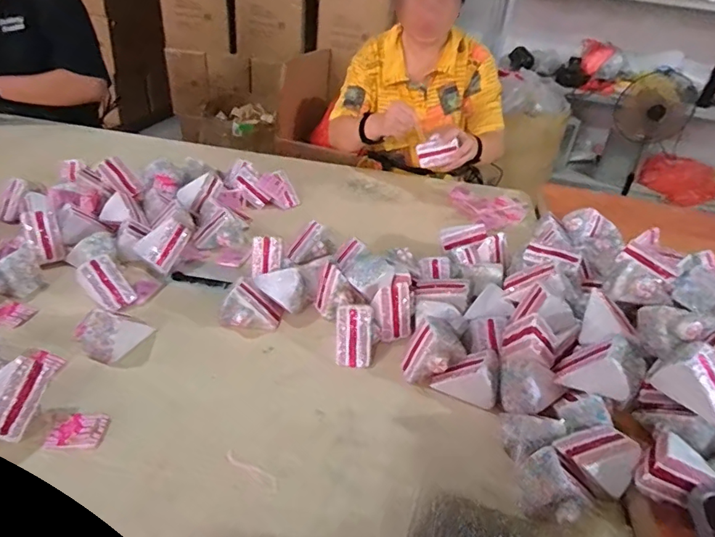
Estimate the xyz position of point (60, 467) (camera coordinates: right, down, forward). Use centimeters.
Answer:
(-35.3, 23.6, 58.8)

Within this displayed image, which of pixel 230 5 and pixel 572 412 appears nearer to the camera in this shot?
pixel 572 412

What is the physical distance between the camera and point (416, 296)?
81.7 centimetres

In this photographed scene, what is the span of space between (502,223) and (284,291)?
0.620m

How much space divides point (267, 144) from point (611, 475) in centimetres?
188.8

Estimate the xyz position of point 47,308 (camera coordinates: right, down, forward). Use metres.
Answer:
(-0.520, 0.067, 0.831)

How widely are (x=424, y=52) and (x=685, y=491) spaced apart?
3.856 ft

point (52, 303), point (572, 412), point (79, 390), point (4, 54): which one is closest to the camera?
point (572, 412)

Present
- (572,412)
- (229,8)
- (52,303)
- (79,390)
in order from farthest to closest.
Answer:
1. (229,8)
2. (52,303)
3. (79,390)
4. (572,412)

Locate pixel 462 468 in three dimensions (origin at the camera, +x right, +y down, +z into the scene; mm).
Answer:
(127, 242, 598)

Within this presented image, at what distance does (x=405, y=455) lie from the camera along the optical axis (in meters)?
0.612

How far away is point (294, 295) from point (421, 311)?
207 mm

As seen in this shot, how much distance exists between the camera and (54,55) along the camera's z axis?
1.546 meters

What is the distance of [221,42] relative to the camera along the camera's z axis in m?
2.429

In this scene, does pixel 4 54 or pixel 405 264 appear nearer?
pixel 405 264

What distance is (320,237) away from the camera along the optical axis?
962mm

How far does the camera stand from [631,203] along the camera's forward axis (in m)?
1.436

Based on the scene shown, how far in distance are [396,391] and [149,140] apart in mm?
1208

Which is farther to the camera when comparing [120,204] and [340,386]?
[120,204]

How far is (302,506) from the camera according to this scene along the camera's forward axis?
0.556 meters

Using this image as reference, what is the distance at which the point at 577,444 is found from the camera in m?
0.570

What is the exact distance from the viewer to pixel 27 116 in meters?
1.521

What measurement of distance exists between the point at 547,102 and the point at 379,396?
7.757ft
